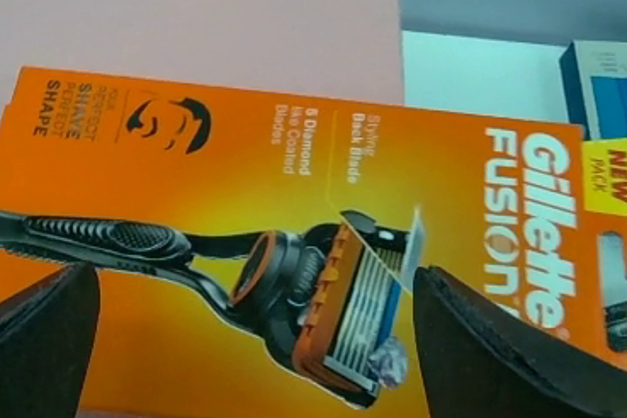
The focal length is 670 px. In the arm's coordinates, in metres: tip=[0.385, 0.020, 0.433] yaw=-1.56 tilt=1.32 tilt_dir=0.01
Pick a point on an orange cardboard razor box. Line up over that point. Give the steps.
Orange cardboard razor box: at (255, 230)
Where the gripper would land: (259, 312)
Gap right in the picture ≈ -0.002 m
Gap up in the picture ≈ 0.023 m
Picture right, in the arm's axes = (cos(yaw), sin(yaw)) = (cos(-1.56), sin(-1.56)) = (0.011, -1.000)
Picture up, in the arm's axes = (-sin(yaw), cos(yaw)) = (1.000, 0.011)
Move = gap right × picture right + gap up × picture up = -0.002 × (0.011, -1.000) + 0.023 × (1.000, 0.011) = (0.023, 0.002) m
Goal = tip + move = (0.385, 0.020) + (0.023, 0.002) = (0.408, 0.022) m
Length of the move = √(0.023² + 0.002²) = 0.023 m
Lined up to begin with (within 0.02 m)? 0.023 ≥ 0.02, so no
